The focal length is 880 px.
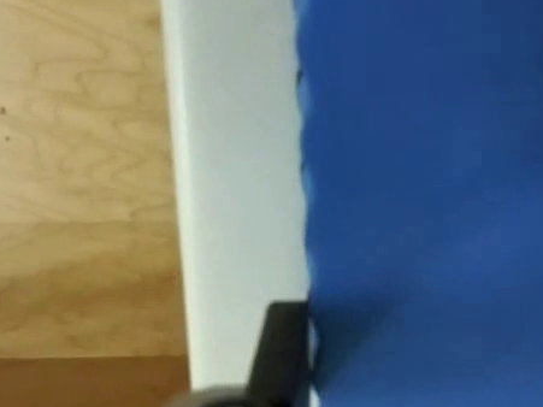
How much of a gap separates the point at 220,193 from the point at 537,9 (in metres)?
0.062

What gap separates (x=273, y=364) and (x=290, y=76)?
0.152ft

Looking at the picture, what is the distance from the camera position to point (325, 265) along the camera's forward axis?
0.473 feet

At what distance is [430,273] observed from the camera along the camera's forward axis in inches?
5.74

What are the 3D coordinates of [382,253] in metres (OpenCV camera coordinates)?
(0.018, 0.008, 0.143)

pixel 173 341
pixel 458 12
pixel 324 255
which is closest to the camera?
pixel 458 12

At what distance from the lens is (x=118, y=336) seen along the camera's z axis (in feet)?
1.317

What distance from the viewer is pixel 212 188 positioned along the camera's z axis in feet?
0.506

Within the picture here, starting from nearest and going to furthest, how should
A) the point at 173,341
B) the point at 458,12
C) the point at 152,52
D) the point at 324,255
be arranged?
the point at 458,12
the point at 324,255
the point at 152,52
the point at 173,341

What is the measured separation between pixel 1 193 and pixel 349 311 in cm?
24.5

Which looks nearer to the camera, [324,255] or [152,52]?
[324,255]

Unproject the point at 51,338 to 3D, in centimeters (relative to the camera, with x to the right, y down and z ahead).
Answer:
(-9.6, 6.0, 40.1)

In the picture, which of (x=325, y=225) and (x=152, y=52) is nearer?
(x=325, y=225)

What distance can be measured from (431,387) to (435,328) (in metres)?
0.014

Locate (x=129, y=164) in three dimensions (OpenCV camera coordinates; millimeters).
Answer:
(-55, -15, 356)

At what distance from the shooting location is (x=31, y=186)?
36.0 cm

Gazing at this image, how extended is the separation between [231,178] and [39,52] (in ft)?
0.652

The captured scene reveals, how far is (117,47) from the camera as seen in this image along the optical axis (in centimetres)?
33.0

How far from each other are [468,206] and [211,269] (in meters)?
0.051

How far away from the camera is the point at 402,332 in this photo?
15.2cm

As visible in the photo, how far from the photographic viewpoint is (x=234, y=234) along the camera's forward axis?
6.29 inches

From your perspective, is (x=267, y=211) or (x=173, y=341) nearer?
(x=267, y=211)

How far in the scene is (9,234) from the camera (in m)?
0.371
